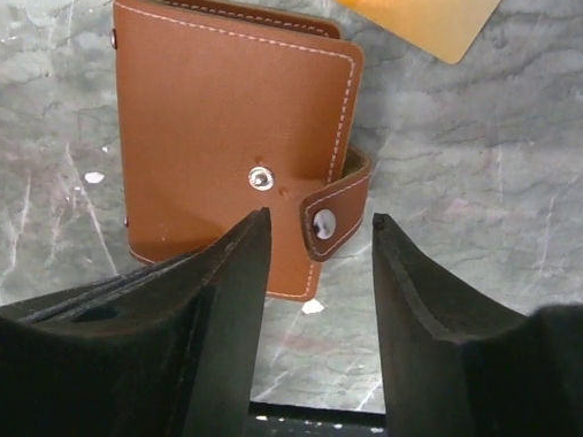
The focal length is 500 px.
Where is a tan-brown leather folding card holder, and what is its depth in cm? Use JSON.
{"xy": [238, 74], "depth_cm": 15.0}
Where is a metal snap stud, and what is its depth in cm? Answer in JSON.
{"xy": [259, 177], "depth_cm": 16.8}
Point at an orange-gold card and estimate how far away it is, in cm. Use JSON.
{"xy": [431, 5], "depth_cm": 15.1}
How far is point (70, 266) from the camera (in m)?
0.226
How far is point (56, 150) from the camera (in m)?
0.195
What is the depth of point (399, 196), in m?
0.188
